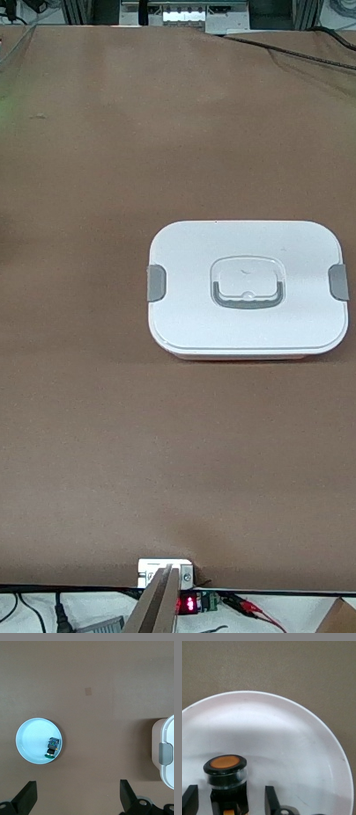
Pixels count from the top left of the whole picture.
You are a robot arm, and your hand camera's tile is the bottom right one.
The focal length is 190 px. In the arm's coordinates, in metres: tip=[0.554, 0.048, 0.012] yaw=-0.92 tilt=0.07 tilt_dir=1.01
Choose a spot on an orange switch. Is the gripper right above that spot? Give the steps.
Orange switch: pixel (228, 778)
Spot straight below the gripper: (232, 795)
Error right in the picture ~ 0.000 m
Error up in the picture ~ 0.024 m
Picture right, in the arm's axes = (cos(yaw), sin(yaw)) = (cos(-0.92), sin(-0.92)) = (0.606, -0.796)
Picture up, in the arm's axes = (-sin(yaw), cos(yaw)) = (0.796, 0.606)
Move = error right * picture right + error up * picture up = 0.000 * (0.606, -0.796) + 0.024 * (0.796, 0.606) = (0.019, 0.015) m
New position = tip + move = (0.554, 0.048) + (0.019, 0.015) = (0.573, 0.063) m
Length of the move = sqrt(0.019**2 + 0.015**2) = 0.024 m
Lined up (within 0.02 m)? 0.024 >= 0.02, so no
